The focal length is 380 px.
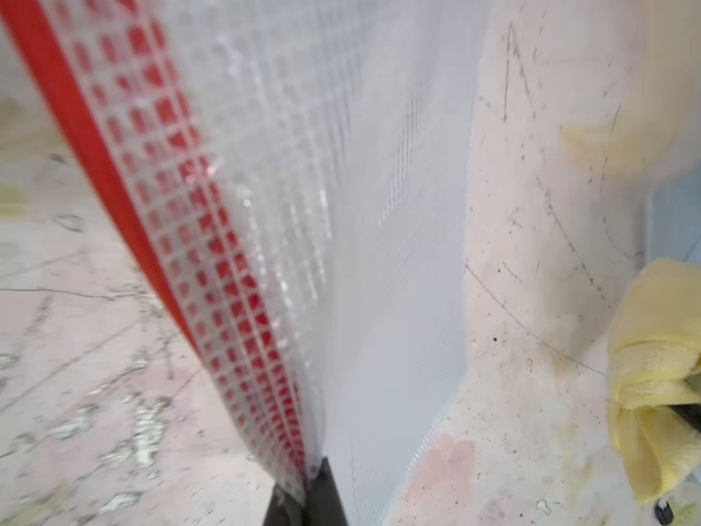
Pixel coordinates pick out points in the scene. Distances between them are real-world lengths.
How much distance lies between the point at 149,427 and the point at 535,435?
262 millimetres

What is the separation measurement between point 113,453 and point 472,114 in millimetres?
261

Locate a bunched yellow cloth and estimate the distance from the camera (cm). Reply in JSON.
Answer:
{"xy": [667, 358], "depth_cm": 21.8}

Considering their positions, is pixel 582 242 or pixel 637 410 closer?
pixel 637 410

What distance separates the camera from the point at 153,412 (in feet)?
0.600

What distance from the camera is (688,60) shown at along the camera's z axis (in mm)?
307

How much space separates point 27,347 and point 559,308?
317 millimetres

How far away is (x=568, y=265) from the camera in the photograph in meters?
0.285

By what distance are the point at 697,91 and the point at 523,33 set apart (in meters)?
0.165

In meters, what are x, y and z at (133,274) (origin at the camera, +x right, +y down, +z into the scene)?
(-0.104, 0.005, 0.172)

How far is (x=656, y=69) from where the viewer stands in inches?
11.63

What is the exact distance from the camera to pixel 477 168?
0.801ft

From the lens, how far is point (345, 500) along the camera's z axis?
229 mm

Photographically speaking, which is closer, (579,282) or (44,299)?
(44,299)

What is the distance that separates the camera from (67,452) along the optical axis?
0.555ft

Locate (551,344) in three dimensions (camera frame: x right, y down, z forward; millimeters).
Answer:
(138, 54, 289)

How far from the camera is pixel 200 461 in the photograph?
0.196 metres

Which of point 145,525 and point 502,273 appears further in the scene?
point 502,273
